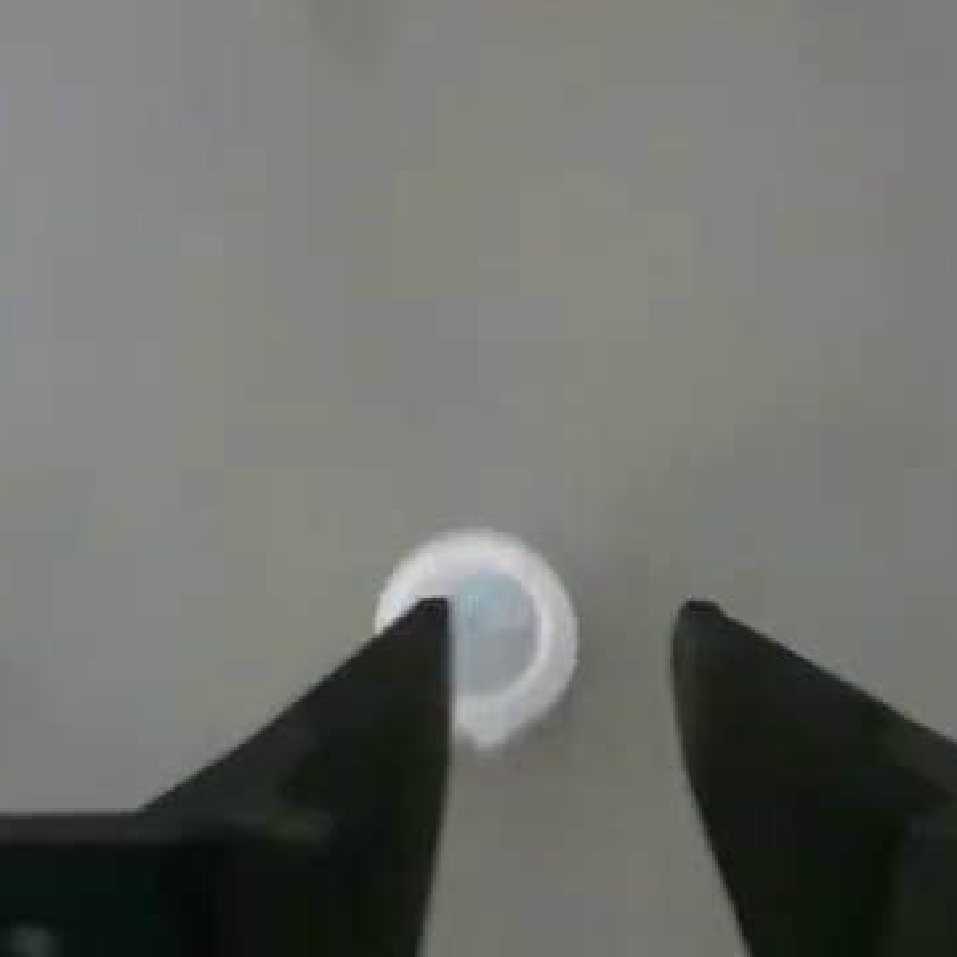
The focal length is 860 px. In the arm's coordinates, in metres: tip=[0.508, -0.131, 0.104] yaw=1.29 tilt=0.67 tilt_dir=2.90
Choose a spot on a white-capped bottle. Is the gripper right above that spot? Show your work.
White-capped bottle: at (479, 634)
Where the gripper would land: (557, 662)
Gap right in the picture ≈ -0.013 m
Gap up in the picture ≈ 0.005 m
Picture right, in the arm's axes = (cos(yaw), sin(yaw)) = (cos(1.29), sin(1.29)) = (0.277, 0.961)
Picture up, in the arm's axes = (-sin(yaw), cos(yaw)) = (-0.961, 0.277)
Move = gap right × picture right + gap up × picture up = -0.013 × (0.277, 0.961) + 0.005 × (-0.961, 0.277) = (-0.008, -0.011) m
New position = tip + move = (0.508, -0.131) + (-0.008, -0.011) = (0.500, -0.142) m
Length of the move = √((-0.008)² + (-0.011)²) = 0.014 m
Lined up (within 0.02 m)? 0.014 < 0.02, so yes
